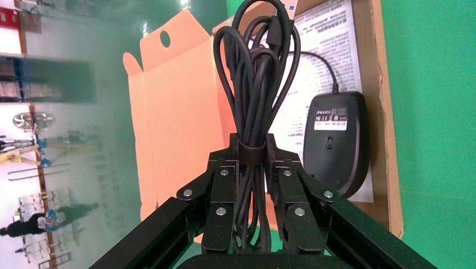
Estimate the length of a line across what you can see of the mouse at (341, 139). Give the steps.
True size ≈ 5.7 cm
Edge pixels: (304, 137), (369, 142)
Size in pixels = sqrt((369 - 304)^2 + (142 - 137)^2) = 65 px
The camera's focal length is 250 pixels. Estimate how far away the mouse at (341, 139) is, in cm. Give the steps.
Depth = focal length * true size / size in pixels = 250 * 5.7 / 65 = 21.9 cm
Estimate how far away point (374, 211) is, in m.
0.227
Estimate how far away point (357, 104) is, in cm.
20.9
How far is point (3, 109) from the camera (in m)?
2.732
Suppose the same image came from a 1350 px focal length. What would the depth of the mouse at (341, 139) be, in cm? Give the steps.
Depth = focal length * true size / size in pixels = 1350 * 5.7 / 65 = 118.4 cm
